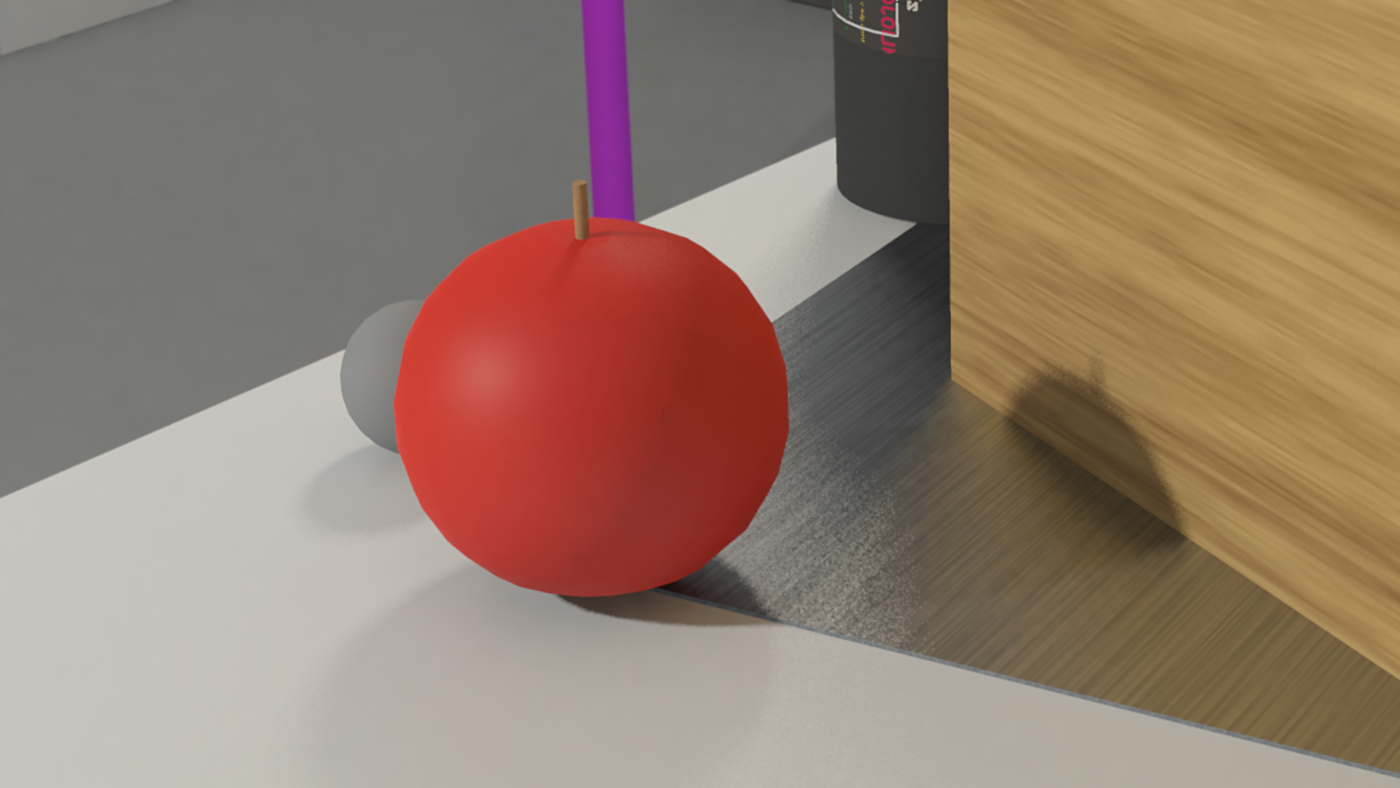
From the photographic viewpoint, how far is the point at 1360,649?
1.831ft

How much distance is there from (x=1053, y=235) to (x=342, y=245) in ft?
7.321

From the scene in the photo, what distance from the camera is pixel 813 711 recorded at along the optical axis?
21.62 inches

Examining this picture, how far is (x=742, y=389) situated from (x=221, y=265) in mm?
2265

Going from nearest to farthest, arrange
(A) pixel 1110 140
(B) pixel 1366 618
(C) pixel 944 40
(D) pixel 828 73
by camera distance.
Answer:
(B) pixel 1366 618, (A) pixel 1110 140, (C) pixel 944 40, (D) pixel 828 73

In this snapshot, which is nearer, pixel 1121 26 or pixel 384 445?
pixel 1121 26

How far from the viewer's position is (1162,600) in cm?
57.9

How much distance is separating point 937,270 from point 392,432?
0.489ft

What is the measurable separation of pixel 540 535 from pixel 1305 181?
0.142 m

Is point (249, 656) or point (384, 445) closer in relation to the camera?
point (249, 656)

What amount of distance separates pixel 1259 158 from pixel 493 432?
0.453ft

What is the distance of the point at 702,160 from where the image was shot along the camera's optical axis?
298.1cm

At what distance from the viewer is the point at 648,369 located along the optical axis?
1.813 feet

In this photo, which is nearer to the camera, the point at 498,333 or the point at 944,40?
the point at 498,333

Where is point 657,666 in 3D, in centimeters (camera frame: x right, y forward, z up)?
(-0.7, 56.6, -4.7)

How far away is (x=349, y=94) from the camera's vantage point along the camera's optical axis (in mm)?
3195

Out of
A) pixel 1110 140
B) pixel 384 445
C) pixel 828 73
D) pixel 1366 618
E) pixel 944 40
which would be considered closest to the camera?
pixel 1366 618

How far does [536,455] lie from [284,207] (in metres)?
2.390

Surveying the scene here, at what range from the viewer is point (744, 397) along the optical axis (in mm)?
563

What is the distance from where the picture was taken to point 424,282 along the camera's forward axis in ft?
8.964

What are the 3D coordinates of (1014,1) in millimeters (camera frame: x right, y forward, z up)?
(59, 616, 74)

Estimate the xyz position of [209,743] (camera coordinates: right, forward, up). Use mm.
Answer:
(-82, 547, -59)

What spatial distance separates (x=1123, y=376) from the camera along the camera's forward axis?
1.999 feet
